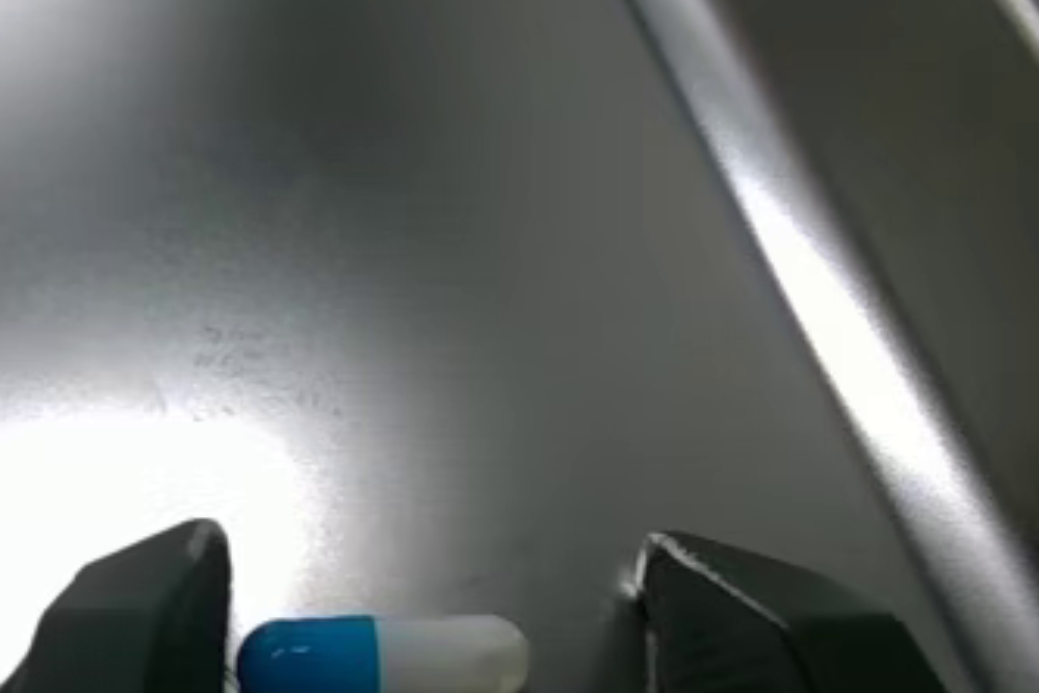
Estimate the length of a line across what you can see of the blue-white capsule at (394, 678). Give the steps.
True size ~ 2.3 cm
Opposite edges: (238, 678), (525, 678)
Apparent size = 525 - 238 = 287 px
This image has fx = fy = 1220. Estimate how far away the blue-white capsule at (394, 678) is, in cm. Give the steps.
Distance = focal length * true size / apparent size = 1220 * 2.3 / 287 = 9.8 cm
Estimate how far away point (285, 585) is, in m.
0.10
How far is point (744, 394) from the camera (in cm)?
11.1
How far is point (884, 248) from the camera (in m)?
0.11
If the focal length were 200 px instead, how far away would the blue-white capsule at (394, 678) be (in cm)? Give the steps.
Distance = focal length * true size / apparent size = 200 * 2.3 / 287 = 1.6 cm
